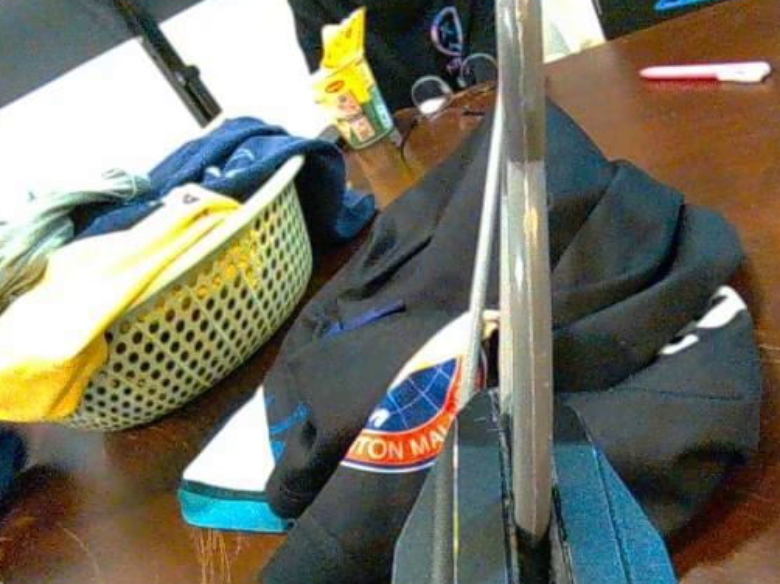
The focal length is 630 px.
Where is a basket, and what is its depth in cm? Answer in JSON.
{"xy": [204, 317], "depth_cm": 38.4}
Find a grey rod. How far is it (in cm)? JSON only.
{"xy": [521, 302], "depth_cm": 7.0}
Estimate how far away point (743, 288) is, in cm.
25.8
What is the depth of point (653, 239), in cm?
24.5
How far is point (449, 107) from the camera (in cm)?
76.6
